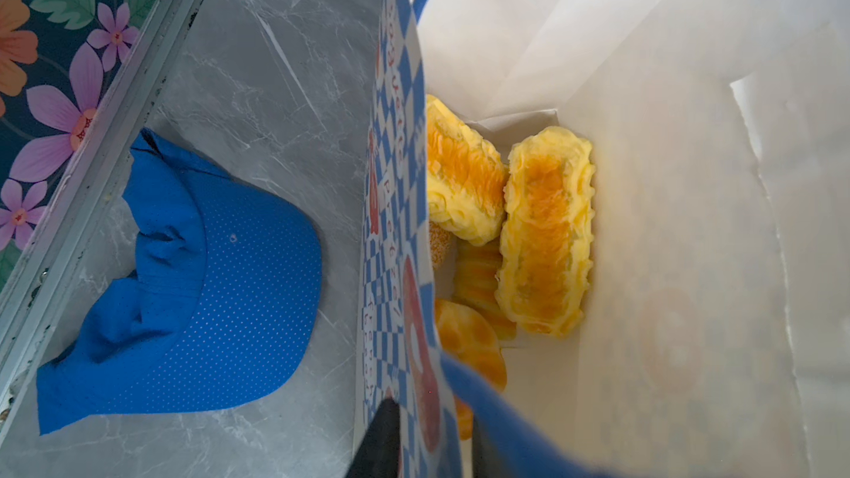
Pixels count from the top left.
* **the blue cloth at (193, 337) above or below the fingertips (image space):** above
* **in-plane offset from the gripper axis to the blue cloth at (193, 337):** left: 176 mm, down: 125 mm
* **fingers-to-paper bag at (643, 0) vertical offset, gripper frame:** up: 82 mm
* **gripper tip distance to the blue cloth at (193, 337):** 264 mm
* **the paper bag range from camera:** 177 mm
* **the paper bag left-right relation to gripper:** right
